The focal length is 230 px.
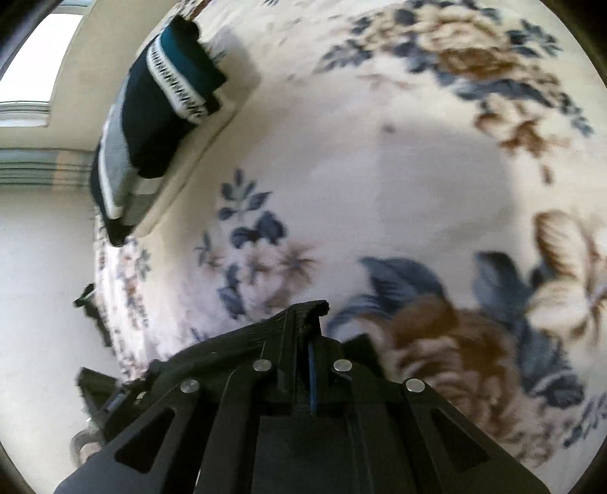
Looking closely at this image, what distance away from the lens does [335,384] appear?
0.076 meters

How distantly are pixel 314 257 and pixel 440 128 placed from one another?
0.112 meters

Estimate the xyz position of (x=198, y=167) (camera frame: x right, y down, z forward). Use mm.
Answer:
(-95, -85, 196)

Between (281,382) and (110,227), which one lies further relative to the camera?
(110,227)

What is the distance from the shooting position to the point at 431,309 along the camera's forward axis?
0.113 metres

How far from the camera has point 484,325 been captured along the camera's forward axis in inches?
3.75

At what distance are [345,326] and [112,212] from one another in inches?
8.28

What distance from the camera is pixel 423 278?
0.114 m

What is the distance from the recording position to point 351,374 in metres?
0.077

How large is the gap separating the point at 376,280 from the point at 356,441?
9.1 centimetres

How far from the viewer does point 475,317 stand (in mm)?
99

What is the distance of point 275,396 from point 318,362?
0.080 ft

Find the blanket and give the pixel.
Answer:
(379, 171)

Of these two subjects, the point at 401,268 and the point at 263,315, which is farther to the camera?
the point at 263,315

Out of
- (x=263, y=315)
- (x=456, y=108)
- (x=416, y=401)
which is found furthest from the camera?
(x=263, y=315)

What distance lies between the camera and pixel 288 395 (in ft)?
0.227

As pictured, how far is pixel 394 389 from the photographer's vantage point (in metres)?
0.072

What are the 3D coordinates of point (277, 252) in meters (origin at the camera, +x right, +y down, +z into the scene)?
(-0.015, -0.003, 0.158)
